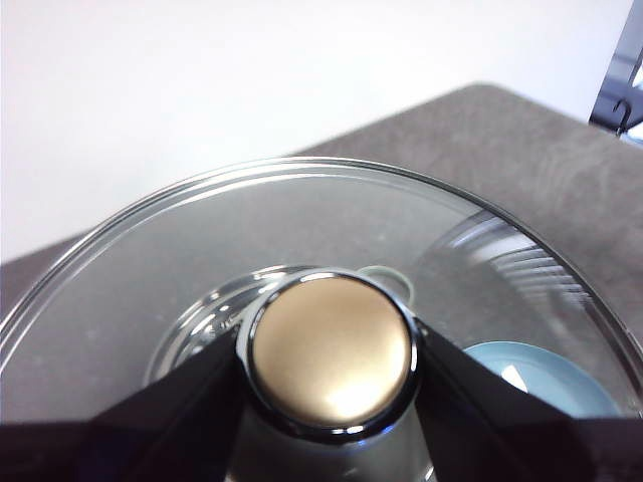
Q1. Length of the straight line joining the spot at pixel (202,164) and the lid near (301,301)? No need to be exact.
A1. 72cm

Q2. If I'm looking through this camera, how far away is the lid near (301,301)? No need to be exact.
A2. 11cm

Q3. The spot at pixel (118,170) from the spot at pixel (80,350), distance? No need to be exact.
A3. 57cm

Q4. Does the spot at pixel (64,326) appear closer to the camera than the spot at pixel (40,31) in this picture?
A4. Yes

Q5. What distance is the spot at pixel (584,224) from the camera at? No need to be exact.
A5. 70cm

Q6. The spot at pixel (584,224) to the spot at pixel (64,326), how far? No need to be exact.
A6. 72cm

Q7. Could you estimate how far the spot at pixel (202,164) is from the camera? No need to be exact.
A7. 78cm

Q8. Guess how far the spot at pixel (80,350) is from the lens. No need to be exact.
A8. 19cm

